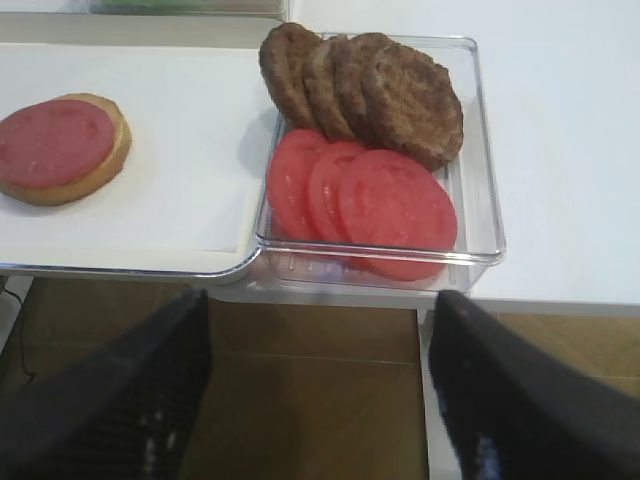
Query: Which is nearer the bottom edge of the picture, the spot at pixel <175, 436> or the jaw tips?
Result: the spot at pixel <175, 436>
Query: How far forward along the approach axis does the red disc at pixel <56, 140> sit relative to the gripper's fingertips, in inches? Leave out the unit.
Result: 9.0
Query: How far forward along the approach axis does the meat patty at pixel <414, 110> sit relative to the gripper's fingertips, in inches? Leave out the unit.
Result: 9.0
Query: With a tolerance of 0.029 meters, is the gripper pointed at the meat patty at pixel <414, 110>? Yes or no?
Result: no
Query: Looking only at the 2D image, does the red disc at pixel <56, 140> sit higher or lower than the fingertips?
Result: higher
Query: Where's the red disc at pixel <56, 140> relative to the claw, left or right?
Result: left
